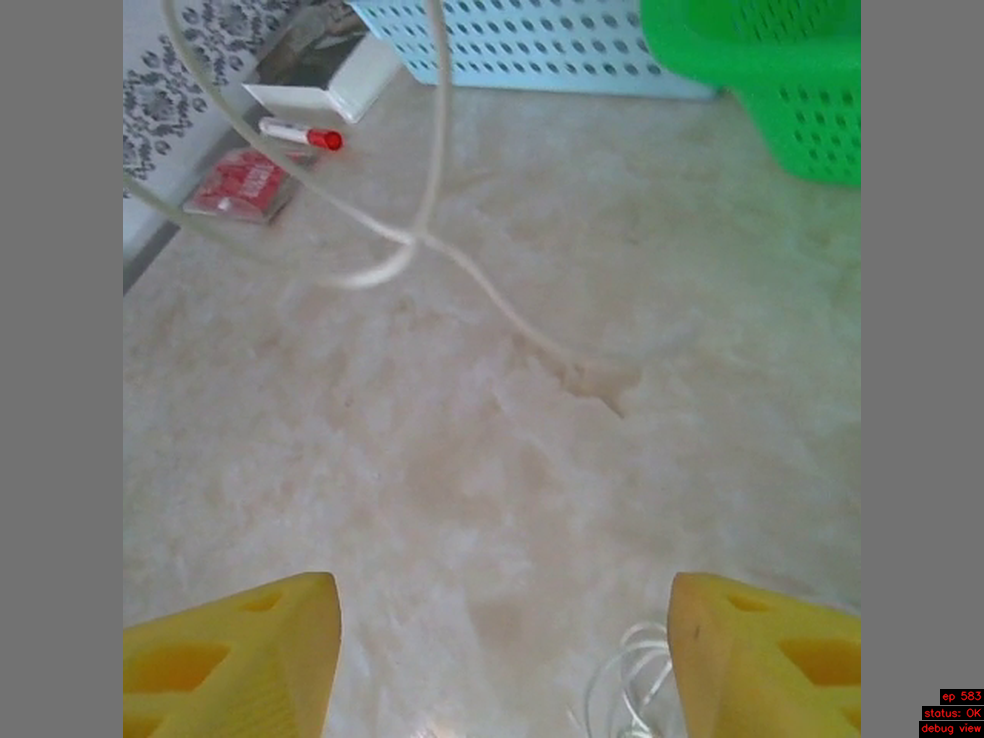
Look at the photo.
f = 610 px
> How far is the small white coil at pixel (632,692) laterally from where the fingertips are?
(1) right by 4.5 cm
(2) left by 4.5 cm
(1) right by 4.5 cm
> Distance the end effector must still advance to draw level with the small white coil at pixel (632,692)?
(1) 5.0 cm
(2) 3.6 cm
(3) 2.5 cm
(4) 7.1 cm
(4) 7.1 cm
